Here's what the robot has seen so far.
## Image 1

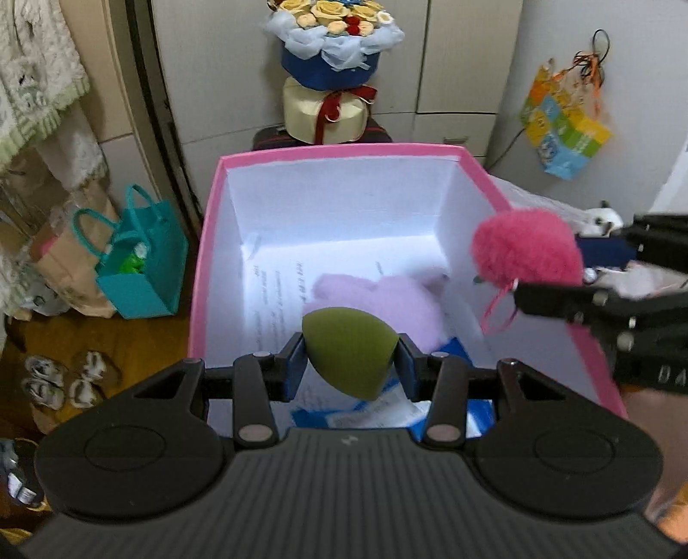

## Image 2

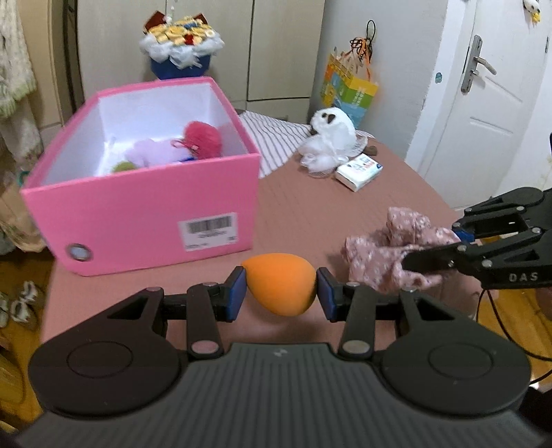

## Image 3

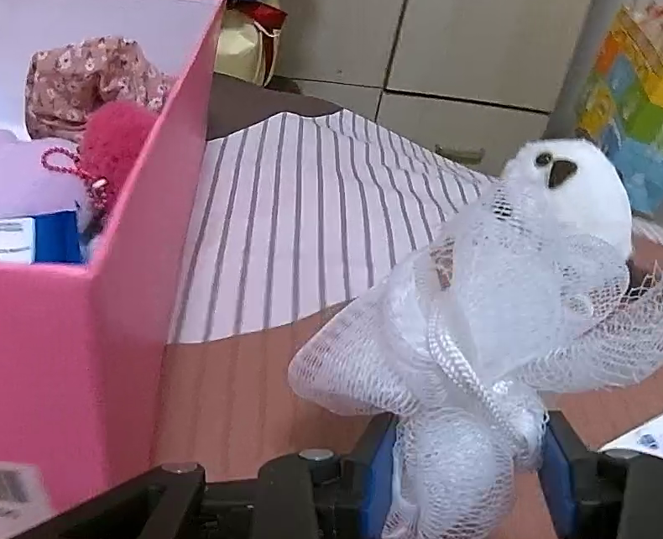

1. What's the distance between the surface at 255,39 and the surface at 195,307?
~57.6 centimeters
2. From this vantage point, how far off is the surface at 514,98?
~108.5 centimeters
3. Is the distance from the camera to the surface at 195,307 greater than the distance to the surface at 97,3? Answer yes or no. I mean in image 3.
no
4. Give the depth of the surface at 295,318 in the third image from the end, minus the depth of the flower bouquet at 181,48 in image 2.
-32.3 centimeters
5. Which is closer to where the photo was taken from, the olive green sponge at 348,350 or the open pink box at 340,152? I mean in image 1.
the olive green sponge
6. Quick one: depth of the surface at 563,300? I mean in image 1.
~11.3 centimeters
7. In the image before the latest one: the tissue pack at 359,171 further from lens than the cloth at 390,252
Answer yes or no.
yes
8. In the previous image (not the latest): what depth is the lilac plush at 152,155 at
~31.4 centimeters
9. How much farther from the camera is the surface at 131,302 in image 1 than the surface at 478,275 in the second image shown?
57.1 centimeters
